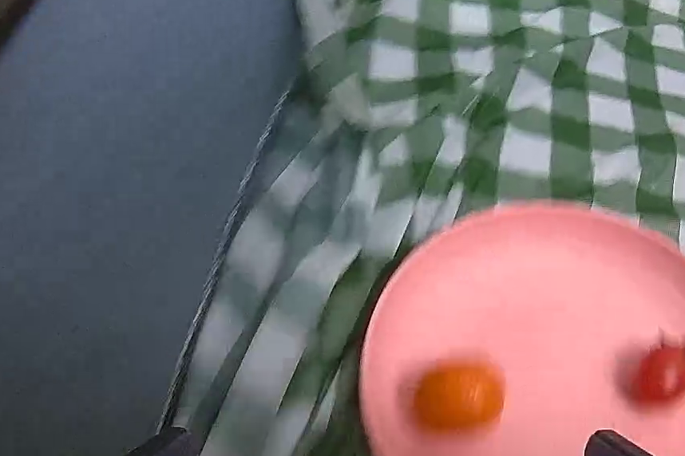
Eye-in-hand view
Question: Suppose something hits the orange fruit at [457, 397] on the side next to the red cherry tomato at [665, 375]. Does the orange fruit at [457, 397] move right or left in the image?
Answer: left

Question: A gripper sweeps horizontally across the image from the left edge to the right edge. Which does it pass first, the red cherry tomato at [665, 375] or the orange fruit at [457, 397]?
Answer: the orange fruit

